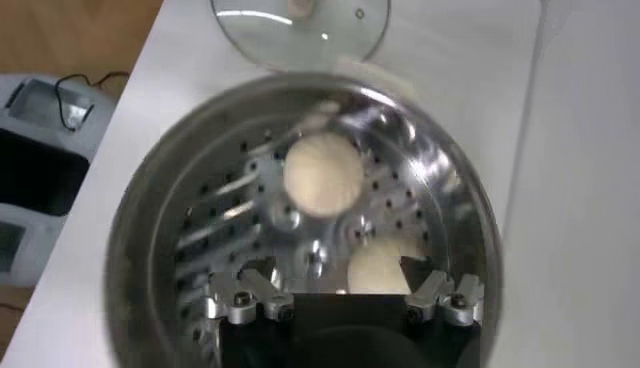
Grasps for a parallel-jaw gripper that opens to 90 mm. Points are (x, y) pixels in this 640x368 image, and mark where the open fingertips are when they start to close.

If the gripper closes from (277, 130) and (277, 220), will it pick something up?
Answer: No

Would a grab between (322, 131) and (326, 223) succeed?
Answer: Yes

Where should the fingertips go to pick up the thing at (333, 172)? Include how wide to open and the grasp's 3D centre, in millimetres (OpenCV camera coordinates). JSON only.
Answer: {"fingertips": [[285, 144], [359, 207]], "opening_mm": 90, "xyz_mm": [-1, -9, 304]}

